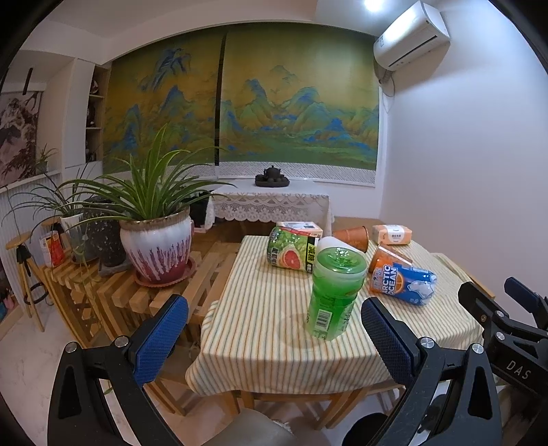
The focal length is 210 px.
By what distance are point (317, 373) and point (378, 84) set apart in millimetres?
2233

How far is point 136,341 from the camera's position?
0.208 feet

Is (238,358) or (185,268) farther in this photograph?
(185,268)

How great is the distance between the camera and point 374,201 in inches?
74.85

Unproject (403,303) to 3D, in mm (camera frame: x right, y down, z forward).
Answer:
(241, 131, 328)

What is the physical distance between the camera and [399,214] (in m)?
1.565

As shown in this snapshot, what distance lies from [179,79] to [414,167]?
7.301ft

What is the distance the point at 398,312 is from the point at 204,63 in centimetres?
224.6

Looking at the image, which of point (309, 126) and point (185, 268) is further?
point (309, 126)

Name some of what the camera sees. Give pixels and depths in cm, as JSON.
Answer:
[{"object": "green cup", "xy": [334, 293], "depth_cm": 23.3}, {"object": "table", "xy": [260, 329], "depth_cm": 28.1}, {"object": "grapefruit can", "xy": [291, 252], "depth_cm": 40.6}]

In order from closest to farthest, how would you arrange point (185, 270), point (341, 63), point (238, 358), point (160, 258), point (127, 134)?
point (238, 358)
point (160, 258)
point (185, 270)
point (341, 63)
point (127, 134)

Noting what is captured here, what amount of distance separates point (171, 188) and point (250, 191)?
872mm

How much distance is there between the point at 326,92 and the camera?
1544 mm

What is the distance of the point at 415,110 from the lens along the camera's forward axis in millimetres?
1141

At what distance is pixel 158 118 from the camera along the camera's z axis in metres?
1.615

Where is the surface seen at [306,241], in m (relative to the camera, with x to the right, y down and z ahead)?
(0.059, 0.015, 0.408)

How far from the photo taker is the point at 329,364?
9.19 inches

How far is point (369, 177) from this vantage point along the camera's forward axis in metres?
1.822
